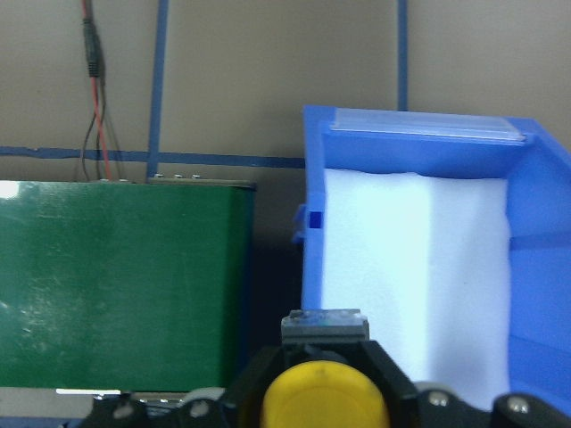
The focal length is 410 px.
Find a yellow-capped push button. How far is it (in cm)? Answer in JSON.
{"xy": [318, 394], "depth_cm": 12.6}
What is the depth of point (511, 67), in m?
0.41
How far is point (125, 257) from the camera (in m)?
0.30
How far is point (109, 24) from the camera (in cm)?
39.6
